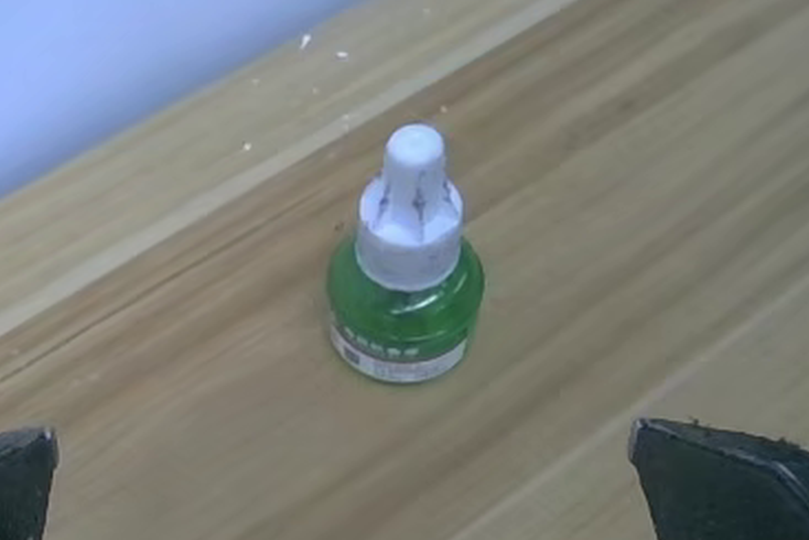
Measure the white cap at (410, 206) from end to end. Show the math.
Real size ≈ 4.4 cm
Edge pixels: (404, 290), (416, 125)
Size in pixels = √((416 − 404)² + (290 − 125)²) = 165 px
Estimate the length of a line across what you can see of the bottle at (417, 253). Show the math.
Real size ≈ 3.9 cm
Edge pixels: (336, 253), (475, 253)
Size in pixels = 475 − 336 = 139 px
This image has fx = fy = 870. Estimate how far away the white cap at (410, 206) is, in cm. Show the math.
Distance = focal length × real size ÷ size in pixels = 870 × 4.4 ÷ 165 = 23.2 cm
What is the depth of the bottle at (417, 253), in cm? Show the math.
Distance = focal length × real size ÷ size in pixels = 870 × 3.9 ÷ 139 = 24.4 cm
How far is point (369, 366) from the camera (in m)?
0.256
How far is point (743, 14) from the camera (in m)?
0.329
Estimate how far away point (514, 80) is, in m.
0.328
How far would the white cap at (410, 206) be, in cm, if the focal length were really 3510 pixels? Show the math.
Distance = focal length × real size ÷ size in pixels = 3510 × 4.4 ÷ 165 = 93.6 cm
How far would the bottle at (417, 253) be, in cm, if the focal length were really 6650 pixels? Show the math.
Distance = focal length × real size ÷ size in pixels = 6650 × 3.9 ÷ 139 = 186.6 cm
